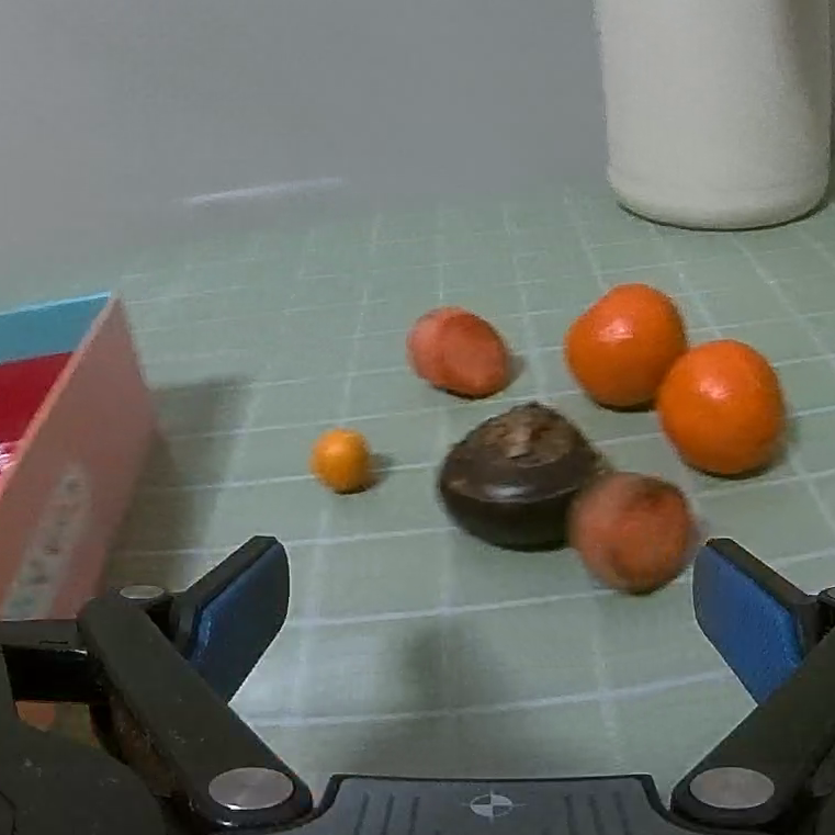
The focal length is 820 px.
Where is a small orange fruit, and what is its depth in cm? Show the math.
Location: (721, 401)
Edges: (700, 346), (743, 473)
Apparent span = sqrt((743 - 700)**2 + (473 - 346)**2) = 134 px
Physical span ~ 3.9 cm
Distance from the camera = focal length * physical span / apparent span = 820 * 3.9 / 134 = 23.9 cm
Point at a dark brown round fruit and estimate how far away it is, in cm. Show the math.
Location: (507, 485)
Edges: (483, 540), (551, 409)
Apparent span = sqrt((551 - 483)**2 + (540 - 409)**2) = 148 px
Physical span ~ 4.2 cm
Distance from the camera = focal length * physical span / apparent span = 820 * 4.2 / 148 = 23.3 cm
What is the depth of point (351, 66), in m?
0.494
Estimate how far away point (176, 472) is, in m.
0.276
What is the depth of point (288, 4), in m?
0.475
